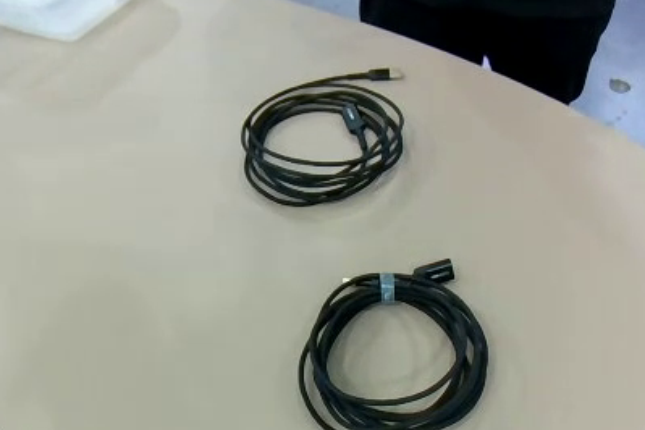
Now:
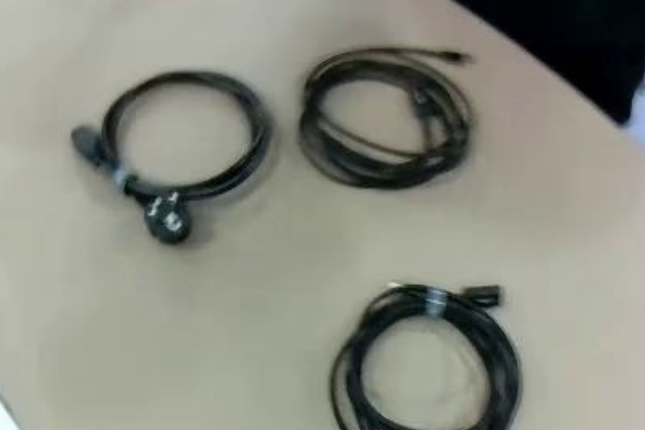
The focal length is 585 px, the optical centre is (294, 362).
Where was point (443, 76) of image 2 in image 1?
[372, 92]
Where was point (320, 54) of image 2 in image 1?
[254, 99]
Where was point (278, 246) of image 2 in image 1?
[240, 271]
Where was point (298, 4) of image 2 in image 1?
[232, 64]
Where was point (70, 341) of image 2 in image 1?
[66, 391]
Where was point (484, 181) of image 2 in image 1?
[422, 173]
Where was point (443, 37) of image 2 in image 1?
[366, 60]
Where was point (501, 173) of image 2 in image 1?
[438, 162]
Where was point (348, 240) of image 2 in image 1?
[302, 252]
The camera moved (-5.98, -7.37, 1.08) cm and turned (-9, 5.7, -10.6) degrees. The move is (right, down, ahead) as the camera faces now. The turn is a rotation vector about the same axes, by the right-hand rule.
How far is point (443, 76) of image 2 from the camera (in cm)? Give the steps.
In image 1: (372, 92)
Lens distortion: too large to triangulate
Depth by eye ~ 50.4 cm
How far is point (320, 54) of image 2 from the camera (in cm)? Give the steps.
In image 1: (254, 99)
Lens distortion: too large to triangulate
Depth by eye ~ 51.7 cm
